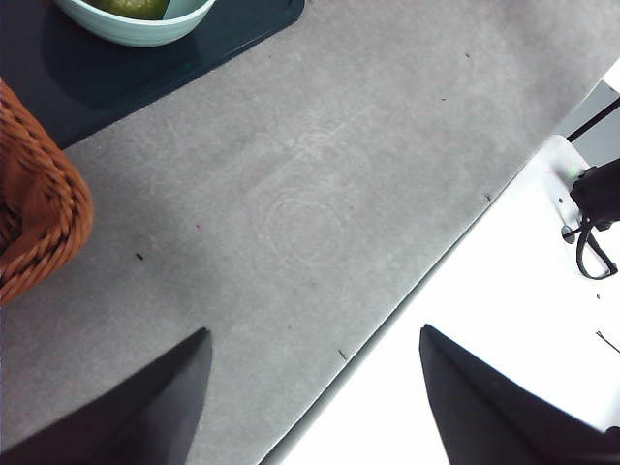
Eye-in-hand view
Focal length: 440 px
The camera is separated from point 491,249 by 42 cm.
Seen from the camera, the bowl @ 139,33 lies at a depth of 29 cm.
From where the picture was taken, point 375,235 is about 37 cm away.
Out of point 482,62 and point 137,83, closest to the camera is point 137,83.
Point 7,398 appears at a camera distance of 24 cm.
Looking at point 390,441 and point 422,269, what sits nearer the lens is point 390,441.
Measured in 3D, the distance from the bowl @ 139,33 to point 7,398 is 23 cm.
